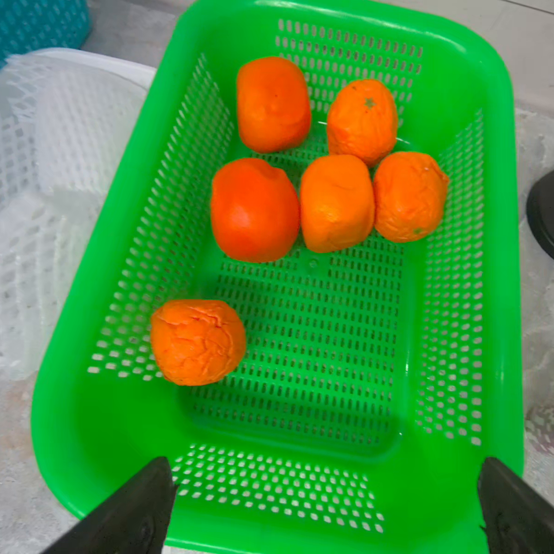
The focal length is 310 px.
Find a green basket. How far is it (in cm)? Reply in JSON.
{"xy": [326, 453], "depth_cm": 25.1}
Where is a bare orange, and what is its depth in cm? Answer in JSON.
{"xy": [274, 114], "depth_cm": 27.0}
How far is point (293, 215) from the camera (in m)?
0.244
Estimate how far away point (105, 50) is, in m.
0.367
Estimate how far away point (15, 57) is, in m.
0.249
